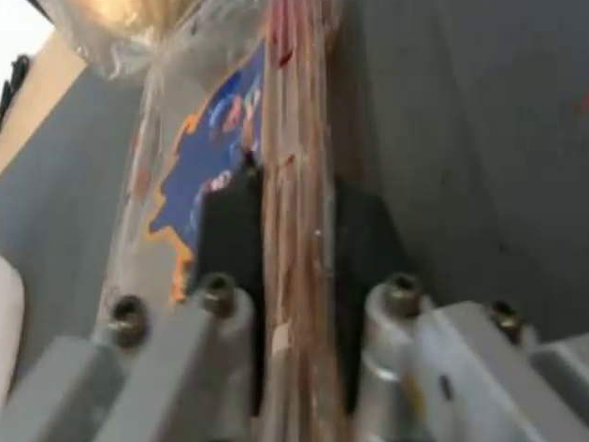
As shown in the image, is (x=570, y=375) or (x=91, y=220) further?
(x=91, y=220)

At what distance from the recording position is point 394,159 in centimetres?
16.2

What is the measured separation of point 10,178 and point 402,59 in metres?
0.509

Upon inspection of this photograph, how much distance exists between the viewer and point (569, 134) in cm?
12.6

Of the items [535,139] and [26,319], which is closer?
[535,139]

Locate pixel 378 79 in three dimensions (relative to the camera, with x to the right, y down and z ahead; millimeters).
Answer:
(32, -42, 179)

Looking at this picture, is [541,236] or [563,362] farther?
[541,236]

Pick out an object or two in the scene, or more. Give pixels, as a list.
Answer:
- tray [215,122]

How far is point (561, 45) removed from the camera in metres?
0.137

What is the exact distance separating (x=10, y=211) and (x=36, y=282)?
0.568 feet

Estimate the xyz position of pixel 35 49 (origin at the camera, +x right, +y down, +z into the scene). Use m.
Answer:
(-0.466, -0.231, 0.755)

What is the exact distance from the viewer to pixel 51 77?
0.568 meters

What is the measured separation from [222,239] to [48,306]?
0.254 m

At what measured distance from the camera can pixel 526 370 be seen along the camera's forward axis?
73mm

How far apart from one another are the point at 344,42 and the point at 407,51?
33 millimetres

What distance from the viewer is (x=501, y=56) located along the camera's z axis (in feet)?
0.490

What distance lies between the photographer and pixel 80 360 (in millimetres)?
73

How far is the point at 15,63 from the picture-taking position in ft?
2.474
